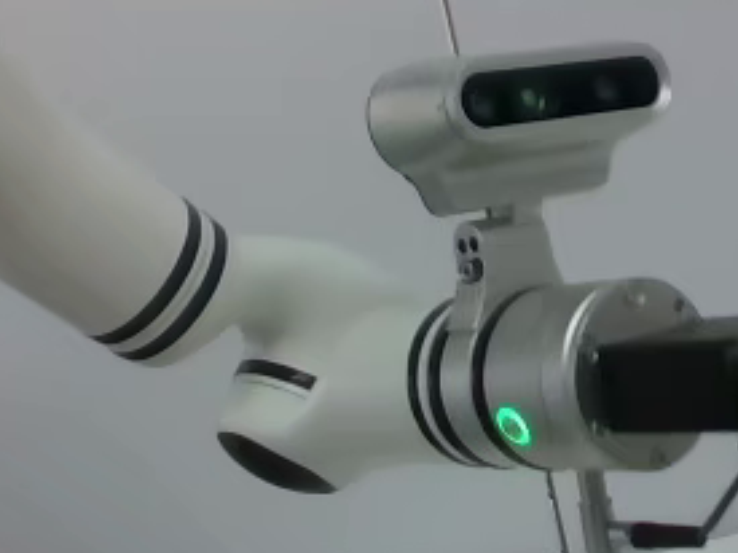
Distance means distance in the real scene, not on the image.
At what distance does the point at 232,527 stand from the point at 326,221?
17.0cm

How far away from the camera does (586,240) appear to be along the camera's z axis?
0.87m

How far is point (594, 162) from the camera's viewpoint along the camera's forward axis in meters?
0.55

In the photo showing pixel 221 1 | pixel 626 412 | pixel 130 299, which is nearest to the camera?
pixel 626 412

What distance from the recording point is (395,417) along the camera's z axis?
1.888 ft

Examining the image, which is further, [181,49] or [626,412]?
[181,49]

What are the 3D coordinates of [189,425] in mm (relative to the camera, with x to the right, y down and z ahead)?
(-94, 79, 864)

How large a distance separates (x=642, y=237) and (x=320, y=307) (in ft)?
1.02

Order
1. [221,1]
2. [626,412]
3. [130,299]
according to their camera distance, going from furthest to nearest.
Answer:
[221,1] → [130,299] → [626,412]

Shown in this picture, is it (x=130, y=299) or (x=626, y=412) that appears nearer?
(x=626, y=412)

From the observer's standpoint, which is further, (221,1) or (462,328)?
(221,1)

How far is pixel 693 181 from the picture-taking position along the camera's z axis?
34.42 inches

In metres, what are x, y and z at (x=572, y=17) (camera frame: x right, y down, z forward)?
(0.108, -0.136, 0.864)

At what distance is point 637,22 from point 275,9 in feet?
0.62

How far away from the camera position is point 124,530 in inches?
34.04

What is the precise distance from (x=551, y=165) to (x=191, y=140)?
13.84 inches

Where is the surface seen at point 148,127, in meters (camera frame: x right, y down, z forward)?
(-0.111, -0.075, 0.855)

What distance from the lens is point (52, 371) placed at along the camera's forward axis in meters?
0.86

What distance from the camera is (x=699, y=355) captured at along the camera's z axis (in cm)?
46.9

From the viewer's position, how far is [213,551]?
2.847 ft

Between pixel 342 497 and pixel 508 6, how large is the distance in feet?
0.90

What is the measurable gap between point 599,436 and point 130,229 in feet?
0.61

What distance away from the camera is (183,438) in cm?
86.5
